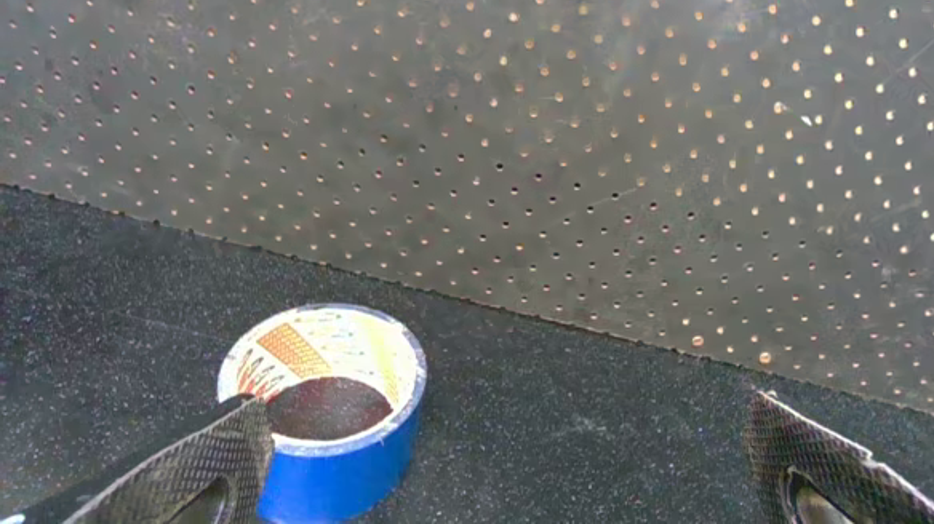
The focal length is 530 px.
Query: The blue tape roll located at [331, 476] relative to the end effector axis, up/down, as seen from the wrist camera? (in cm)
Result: down: 10.7 centimetres
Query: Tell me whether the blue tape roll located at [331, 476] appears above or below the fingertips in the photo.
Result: below
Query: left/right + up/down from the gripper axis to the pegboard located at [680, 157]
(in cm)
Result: right: 10.3 centimetres; down: 3.6 centimetres
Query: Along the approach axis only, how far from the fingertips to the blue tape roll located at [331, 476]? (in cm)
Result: 6.4 centimetres
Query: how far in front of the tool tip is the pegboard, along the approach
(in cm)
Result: 24.4 centimetres
